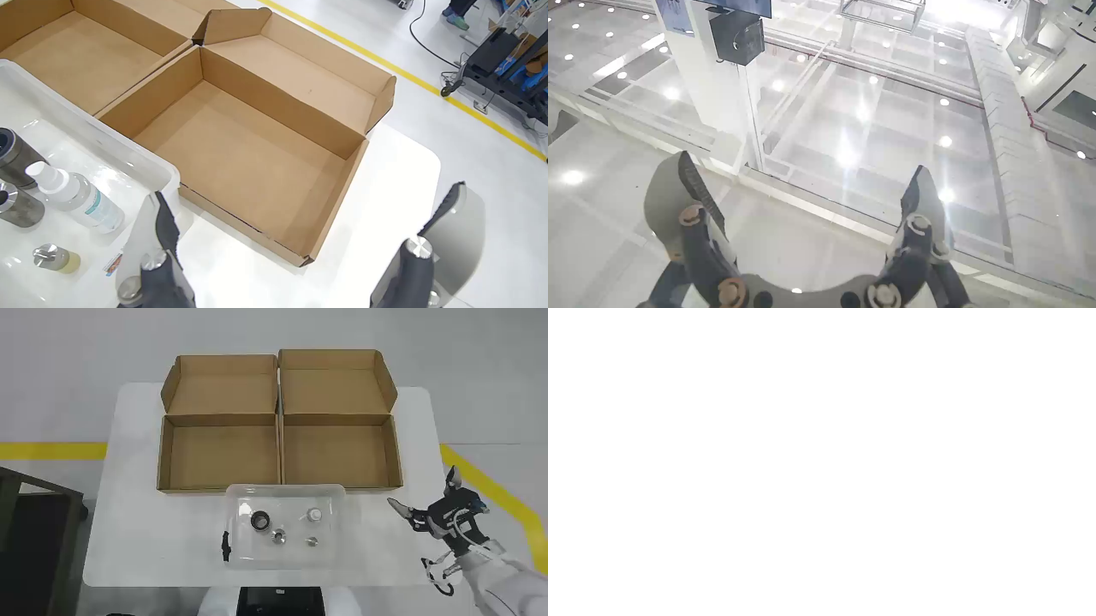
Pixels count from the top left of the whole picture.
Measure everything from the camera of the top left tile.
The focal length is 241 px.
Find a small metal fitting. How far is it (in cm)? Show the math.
Location: (56, 258)
Edges: (52, 271), (59, 247)
Size in pixels = sqrt((59 - 52)^2 + (271 - 247)^2) = 25 px
True size: about 2.6 cm
Depth = focal length * true size / size in pixels = 241 * 2.6 / 25 = 25.1 cm
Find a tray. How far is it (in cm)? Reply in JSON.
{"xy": [149, 162], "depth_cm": 26.1}
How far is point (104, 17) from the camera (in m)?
0.439
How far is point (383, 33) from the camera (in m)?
1.884
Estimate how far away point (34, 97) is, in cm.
30.3
